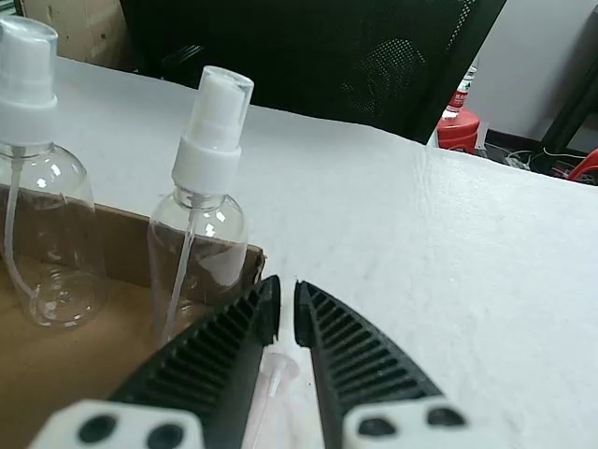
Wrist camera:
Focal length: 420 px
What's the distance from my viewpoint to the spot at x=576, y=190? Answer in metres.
~0.435 metres.
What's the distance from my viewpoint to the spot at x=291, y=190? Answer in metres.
~0.348 metres.
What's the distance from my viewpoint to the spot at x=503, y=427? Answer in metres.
~0.228 metres.
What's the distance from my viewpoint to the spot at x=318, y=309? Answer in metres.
~0.120 metres.
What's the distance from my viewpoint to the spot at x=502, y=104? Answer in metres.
~1.903 metres.
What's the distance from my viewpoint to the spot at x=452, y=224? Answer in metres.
~0.353 metres.
